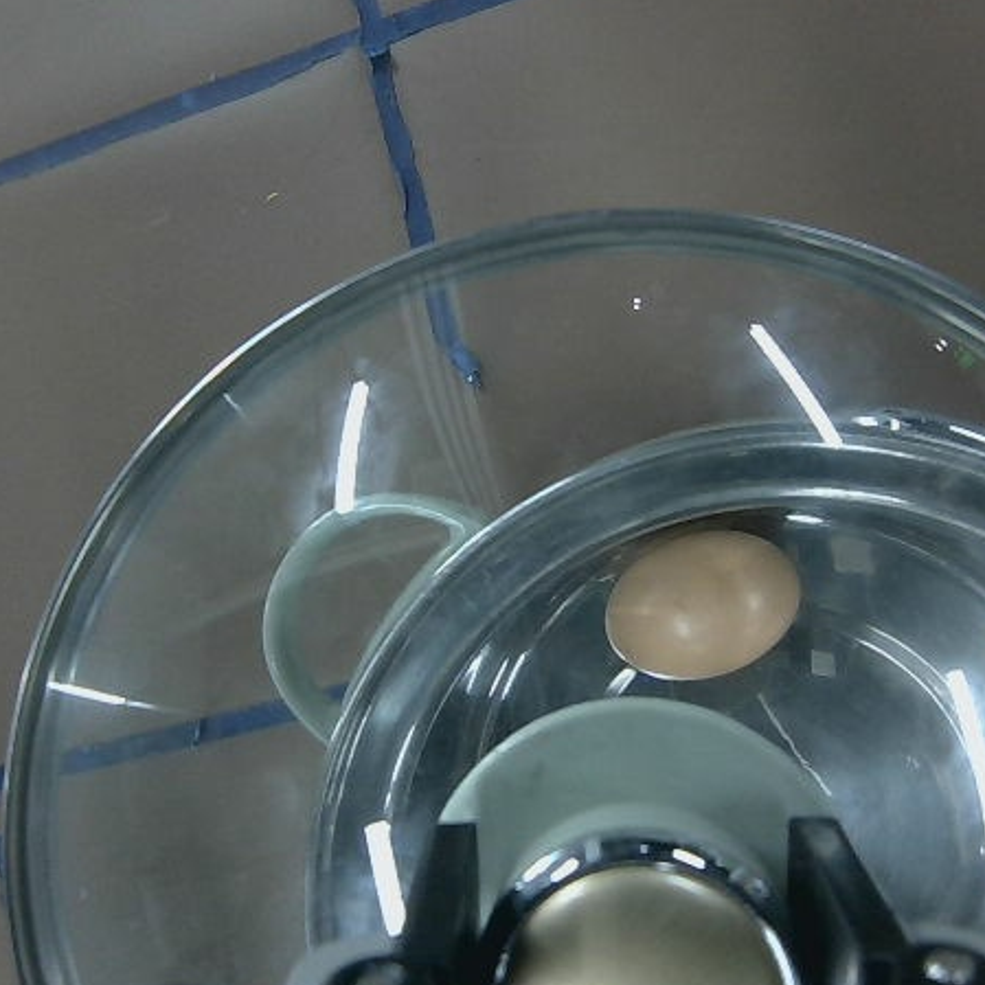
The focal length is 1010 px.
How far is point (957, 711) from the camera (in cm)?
26.1
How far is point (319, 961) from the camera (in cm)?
11.5
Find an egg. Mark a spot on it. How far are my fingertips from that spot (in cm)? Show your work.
Where the fingertips would meet: at (632, 883), depth ≈ 16.0 cm
Egg: at (709, 597), depth ≈ 26.6 cm
Forward = object depth - fingertip depth = 26.6 - 16.0 = 10.6 cm
Right of the fingertips ≈ 2.7 cm
Down from the fingertips ≈ -3.5 cm
Straight-line distance = √(forward² + right² + down²) = √(10.6² + 2.7² + (-3.5)²) = 11.5 cm
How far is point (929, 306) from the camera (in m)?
0.210
